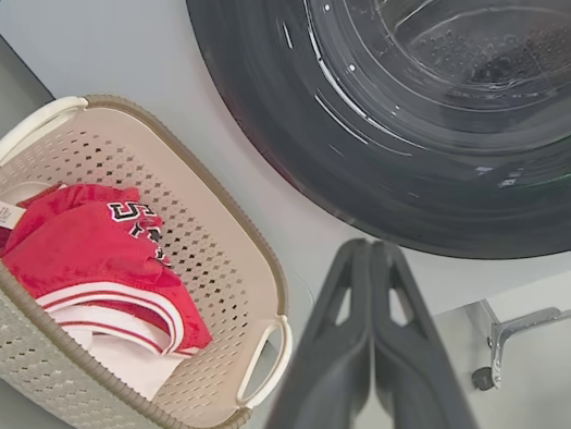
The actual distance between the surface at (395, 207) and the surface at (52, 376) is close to 278 mm.
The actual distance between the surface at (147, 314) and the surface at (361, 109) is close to 242 mm.
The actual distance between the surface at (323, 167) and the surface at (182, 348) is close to 198 mm.
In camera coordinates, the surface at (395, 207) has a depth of 429 mm.
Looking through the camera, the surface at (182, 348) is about 486 mm away.
